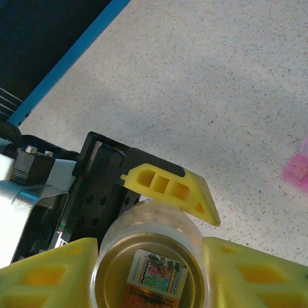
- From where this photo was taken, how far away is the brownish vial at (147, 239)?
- 8.4cm
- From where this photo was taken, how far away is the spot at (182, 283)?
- 8.4cm
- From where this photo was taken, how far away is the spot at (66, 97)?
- 59.6cm
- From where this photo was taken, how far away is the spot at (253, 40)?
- 44.6cm
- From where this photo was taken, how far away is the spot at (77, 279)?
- 7.1cm
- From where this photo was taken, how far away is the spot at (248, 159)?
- 37.9cm
